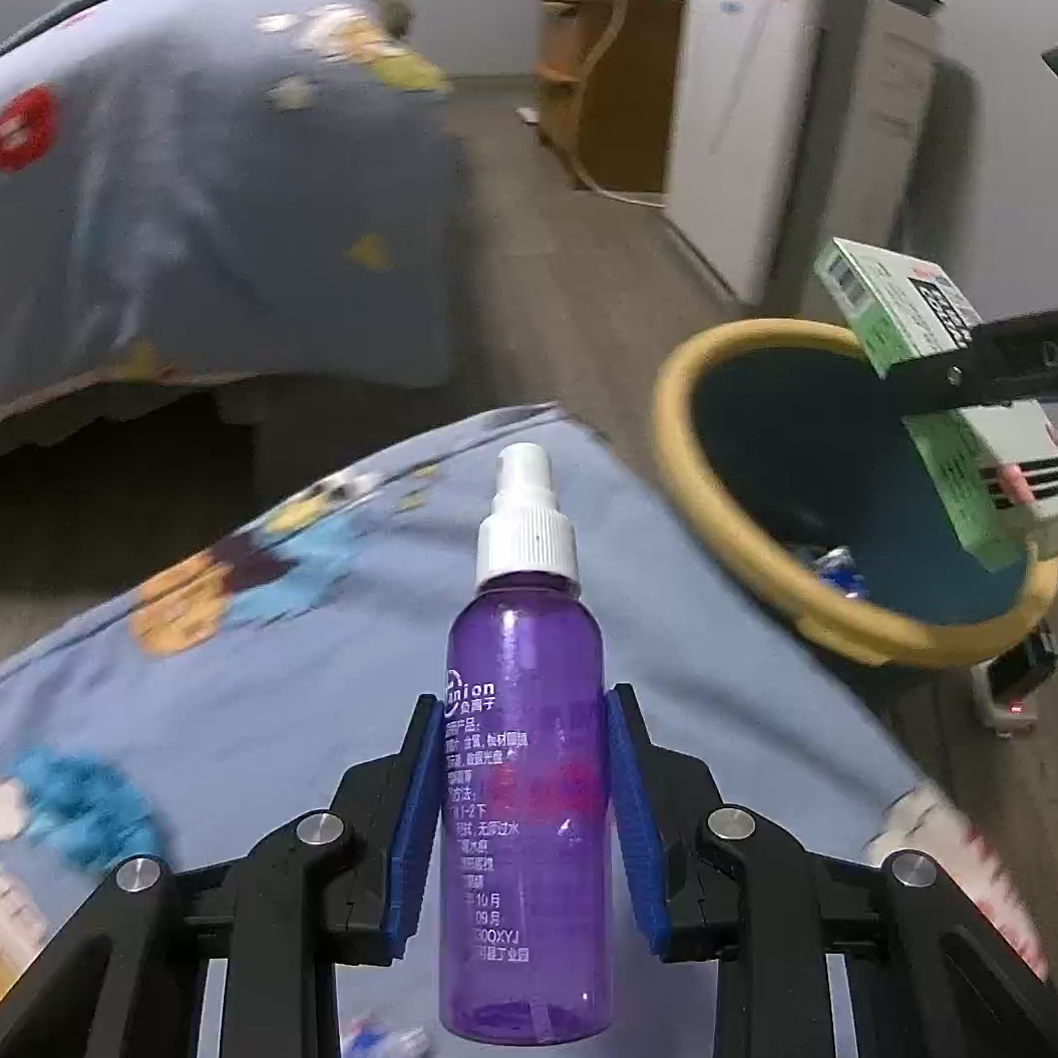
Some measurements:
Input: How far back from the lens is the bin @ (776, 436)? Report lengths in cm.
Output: 42.9 centimetres.
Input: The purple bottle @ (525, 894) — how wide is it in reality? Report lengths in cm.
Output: 2.8 centimetres.
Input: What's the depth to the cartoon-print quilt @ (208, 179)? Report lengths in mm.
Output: 338 millimetres.
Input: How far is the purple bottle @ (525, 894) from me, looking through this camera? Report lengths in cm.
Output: 9.1 centimetres.
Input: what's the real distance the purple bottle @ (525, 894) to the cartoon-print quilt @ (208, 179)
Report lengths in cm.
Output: 47.0 centimetres.
